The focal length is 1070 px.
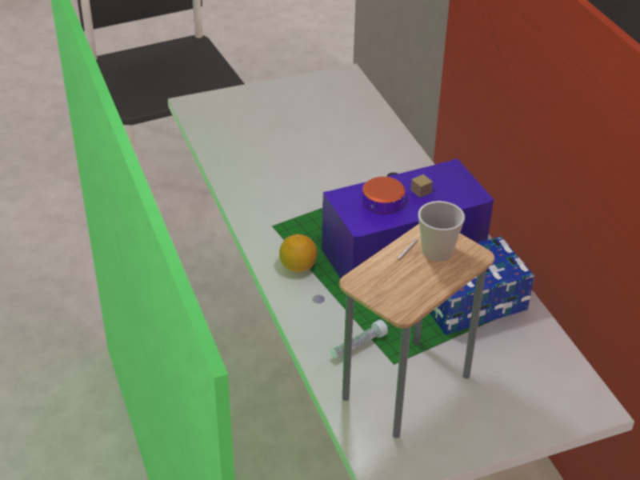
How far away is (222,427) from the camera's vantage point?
151.8 centimetres

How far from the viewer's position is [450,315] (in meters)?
2.060

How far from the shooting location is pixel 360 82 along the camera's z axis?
9.202 feet

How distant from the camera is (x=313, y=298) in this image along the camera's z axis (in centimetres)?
216.7

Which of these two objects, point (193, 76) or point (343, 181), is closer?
point (343, 181)

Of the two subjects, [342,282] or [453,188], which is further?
[453,188]

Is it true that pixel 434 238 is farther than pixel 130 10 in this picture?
No

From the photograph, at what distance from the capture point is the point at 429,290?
175.9 centimetres

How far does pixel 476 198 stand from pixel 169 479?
2.954 feet

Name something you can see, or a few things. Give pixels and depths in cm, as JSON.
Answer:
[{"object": "cup", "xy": [439, 230], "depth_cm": 175.6}, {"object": "bolt", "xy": [362, 338], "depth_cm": 205.3}]

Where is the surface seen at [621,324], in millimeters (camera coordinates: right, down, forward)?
(681, 191, 2416)

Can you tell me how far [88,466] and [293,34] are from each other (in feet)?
7.912

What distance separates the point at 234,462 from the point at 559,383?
116.9 centimetres

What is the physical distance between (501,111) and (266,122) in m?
0.604

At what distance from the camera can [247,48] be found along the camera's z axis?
458.4 centimetres

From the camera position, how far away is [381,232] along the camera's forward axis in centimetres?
209.4

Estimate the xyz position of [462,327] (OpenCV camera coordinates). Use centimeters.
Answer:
(28.0, 17.2, 209.9)

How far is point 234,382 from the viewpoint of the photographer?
3117mm
